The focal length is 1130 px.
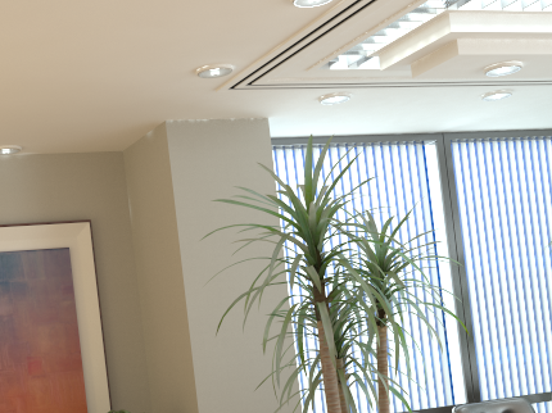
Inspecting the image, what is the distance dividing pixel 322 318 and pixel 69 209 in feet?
16.8

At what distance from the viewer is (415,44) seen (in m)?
6.64

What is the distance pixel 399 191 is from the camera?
959 centimetres

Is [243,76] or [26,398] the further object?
[26,398]

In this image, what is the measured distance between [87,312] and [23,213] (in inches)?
34.3

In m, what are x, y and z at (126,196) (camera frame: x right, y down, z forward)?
(-1.15, -0.07, 8.70)

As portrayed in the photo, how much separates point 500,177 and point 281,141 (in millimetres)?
2148

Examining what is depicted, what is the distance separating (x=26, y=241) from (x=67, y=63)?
7.74 feet

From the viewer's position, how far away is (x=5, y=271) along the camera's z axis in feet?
26.7

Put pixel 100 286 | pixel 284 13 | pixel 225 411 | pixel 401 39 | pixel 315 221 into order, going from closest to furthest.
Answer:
pixel 315 221 < pixel 284 13 < pixel 401 39 < pixel 225 411 < pixel 100 286

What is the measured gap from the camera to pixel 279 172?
9105 millimetres

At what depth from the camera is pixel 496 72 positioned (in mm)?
6894

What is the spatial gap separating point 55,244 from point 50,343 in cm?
74

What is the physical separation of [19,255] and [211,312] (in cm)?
152

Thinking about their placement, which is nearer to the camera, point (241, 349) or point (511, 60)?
point (511, 60)

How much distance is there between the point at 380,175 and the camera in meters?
9.53

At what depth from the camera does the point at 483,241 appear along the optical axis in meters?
9.87

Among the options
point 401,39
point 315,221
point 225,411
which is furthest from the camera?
point 225,411

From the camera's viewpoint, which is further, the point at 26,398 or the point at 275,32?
the point at 26,398

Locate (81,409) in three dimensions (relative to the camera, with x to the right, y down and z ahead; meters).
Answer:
(-1.43, 1.50, 8.19)

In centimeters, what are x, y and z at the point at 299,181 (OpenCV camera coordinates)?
(18, -19, 918)

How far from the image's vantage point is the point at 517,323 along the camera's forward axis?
32.5ft

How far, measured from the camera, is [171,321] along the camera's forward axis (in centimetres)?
802
